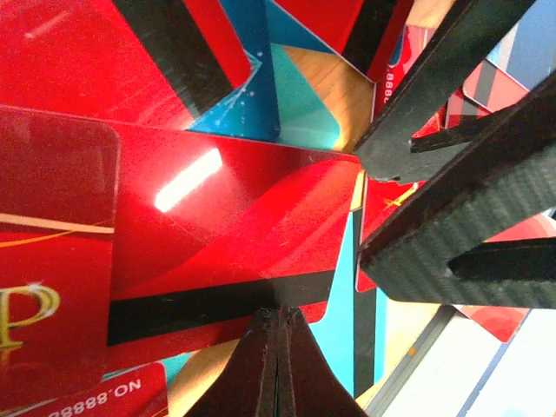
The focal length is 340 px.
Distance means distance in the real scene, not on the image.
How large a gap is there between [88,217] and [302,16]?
0.062m

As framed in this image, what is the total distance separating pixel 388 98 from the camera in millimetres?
91

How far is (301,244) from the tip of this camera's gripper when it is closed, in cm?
2.4

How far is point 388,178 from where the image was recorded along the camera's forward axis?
0.102m

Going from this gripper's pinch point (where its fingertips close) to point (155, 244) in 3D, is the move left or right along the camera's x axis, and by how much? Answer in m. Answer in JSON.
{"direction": "left", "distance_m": 0.025}

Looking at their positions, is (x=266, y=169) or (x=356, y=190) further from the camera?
(x=356, y=190)

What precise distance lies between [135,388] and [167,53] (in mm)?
73

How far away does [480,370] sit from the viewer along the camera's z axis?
21.1cm

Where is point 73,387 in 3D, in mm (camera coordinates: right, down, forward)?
(-41, 37, 69)

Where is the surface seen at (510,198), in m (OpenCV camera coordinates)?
(0.032, -0.001, 0.046)

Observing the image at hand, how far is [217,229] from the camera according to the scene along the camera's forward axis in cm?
7.8

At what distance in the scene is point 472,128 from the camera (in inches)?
3.65

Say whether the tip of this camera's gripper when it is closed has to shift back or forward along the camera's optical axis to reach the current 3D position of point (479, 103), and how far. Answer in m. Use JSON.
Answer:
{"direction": "forward", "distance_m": 0.030}

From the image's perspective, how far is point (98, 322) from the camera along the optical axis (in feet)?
0.223

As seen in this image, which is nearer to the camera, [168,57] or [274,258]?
[168,57]

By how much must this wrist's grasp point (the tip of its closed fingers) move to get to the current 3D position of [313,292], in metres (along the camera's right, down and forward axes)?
(0.011, -0.007, 0.009)

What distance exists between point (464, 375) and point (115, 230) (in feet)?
0.719

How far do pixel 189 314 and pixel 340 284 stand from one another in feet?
0.172

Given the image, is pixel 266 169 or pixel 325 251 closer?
pixel 266 169

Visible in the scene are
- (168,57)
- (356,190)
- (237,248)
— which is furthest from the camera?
(356,190)

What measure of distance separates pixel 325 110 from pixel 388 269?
0.045 metres

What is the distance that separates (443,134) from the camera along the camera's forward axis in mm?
95

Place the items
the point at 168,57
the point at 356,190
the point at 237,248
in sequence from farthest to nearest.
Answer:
1. the point at 356,190
2. the point at 237,248
3. the point at 168,57

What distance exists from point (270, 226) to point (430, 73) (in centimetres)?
5.4

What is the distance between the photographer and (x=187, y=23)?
0.062m

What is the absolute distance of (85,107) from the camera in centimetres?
5.7

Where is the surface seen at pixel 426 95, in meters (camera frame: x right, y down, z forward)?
(0.038, -0.028, 0.085)
